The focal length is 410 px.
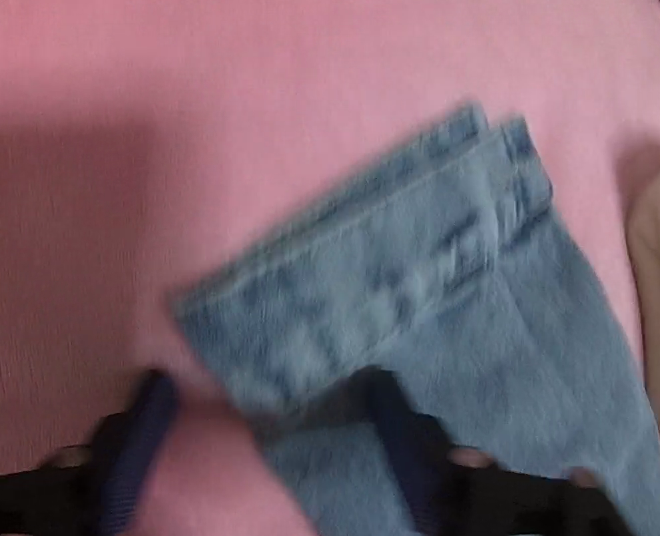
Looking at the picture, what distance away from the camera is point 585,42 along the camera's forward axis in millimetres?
216

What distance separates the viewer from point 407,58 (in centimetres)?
15.3

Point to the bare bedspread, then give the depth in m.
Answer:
[218, 43], 0.126 m

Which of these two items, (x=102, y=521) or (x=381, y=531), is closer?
(x=102, y=521)

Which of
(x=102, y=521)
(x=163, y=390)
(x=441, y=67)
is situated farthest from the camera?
(x=441, y=67)

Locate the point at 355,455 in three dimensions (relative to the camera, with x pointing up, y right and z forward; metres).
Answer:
(-0.059, 0.009, 0.121)

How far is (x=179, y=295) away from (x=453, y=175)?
0.106 meters

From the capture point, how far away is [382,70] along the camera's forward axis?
0.482 feet

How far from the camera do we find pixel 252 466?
11.0 cm

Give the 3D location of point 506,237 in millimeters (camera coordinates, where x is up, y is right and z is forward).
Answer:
(12, 71, 154)

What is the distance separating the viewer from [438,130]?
15.1cm

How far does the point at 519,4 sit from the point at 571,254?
0.508 ft

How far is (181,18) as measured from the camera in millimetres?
123

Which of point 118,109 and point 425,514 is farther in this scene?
point 118,109

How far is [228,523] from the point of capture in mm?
105

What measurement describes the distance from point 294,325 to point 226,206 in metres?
0.041

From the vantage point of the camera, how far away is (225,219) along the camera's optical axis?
11.9 centimetres

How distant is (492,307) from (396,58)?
105 millimetres
